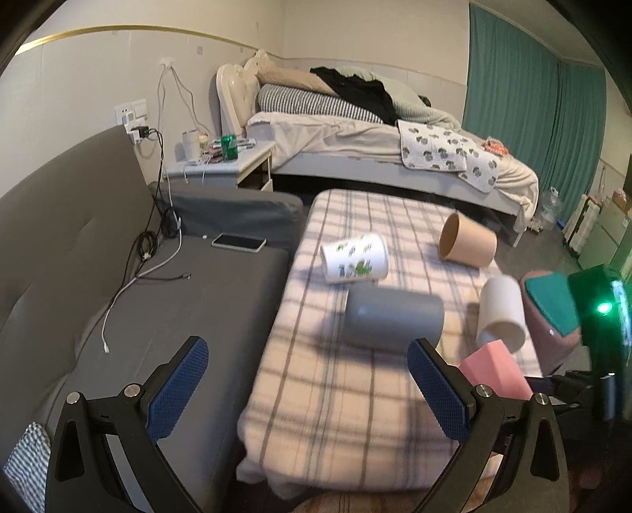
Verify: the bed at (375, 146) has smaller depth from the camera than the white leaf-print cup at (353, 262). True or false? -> False
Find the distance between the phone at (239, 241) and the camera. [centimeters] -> 74 centimeters
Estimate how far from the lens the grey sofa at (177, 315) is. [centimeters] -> 53 centimeters
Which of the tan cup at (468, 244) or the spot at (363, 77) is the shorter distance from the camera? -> The tan cup at (468, 244)
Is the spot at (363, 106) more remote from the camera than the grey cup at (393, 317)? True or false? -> True
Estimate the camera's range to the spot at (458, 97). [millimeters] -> 1856 millimeters
